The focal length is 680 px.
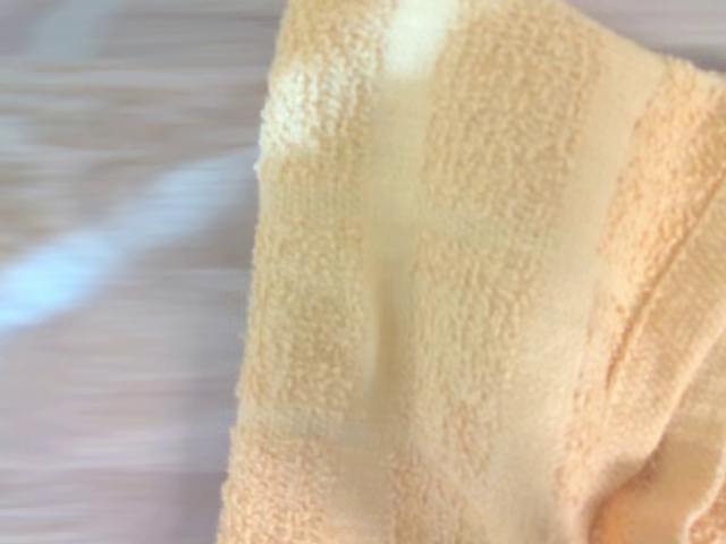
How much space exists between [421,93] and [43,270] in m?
0.122

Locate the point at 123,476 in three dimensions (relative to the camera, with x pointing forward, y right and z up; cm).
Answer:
(22.0, -8.0, -6.5)

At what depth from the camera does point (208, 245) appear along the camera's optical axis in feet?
0.667

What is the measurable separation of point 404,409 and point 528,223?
0.064m

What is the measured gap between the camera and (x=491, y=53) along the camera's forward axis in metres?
0.184

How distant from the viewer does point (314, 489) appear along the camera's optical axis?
0.205 meters

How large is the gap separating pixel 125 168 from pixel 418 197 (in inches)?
3.34

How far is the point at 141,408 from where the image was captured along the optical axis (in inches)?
8.46

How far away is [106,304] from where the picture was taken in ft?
0.677

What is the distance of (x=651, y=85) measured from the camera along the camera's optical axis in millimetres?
193

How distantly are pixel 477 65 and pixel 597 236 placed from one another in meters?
0.059

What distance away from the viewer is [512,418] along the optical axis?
0.645 ft

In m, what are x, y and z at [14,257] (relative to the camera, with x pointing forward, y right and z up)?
(0.201, -0.105, 0.005)

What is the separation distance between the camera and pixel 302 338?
0.643 ft

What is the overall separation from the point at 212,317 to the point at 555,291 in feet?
0.335

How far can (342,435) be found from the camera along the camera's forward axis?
0.202 m

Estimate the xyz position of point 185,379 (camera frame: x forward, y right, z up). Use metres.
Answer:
(0.213, -0.058, -0.032)
